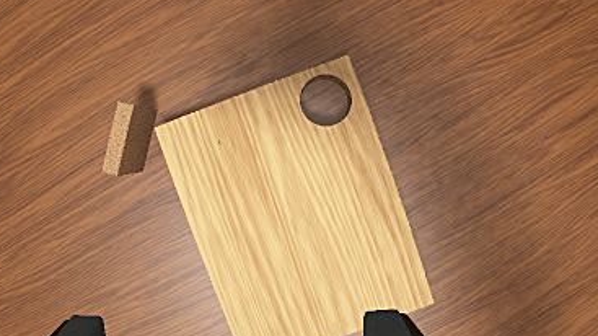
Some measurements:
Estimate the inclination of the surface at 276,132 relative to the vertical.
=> 90 deg
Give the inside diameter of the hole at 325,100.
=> 41mm
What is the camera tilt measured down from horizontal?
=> 88 deg
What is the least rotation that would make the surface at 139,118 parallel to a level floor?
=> 90 deg
